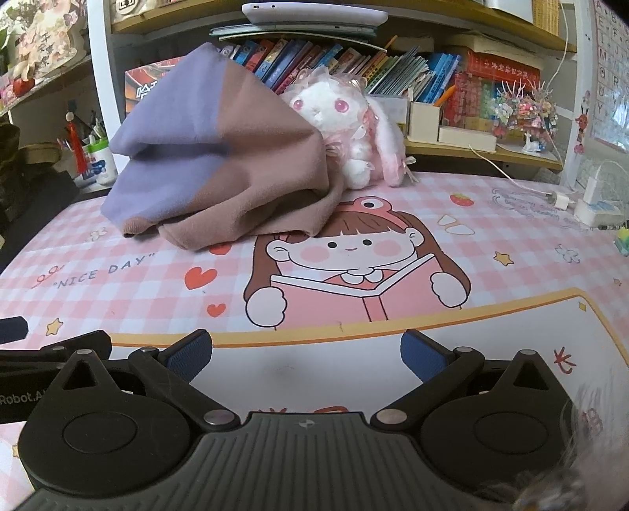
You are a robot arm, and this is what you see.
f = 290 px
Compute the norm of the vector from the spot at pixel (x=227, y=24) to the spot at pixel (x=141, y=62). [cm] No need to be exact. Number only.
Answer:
22
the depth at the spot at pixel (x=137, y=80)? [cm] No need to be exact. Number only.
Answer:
36
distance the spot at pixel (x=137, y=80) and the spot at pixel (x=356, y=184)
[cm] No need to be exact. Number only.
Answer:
40
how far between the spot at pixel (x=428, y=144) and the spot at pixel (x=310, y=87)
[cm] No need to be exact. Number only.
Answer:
25
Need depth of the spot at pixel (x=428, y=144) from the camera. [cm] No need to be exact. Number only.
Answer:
47
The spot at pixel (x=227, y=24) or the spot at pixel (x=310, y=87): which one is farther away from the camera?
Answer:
spot at pixel (x=227, y=24)
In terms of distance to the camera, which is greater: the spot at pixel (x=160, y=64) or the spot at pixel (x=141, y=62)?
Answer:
spot at pixel (x=141, y=62)
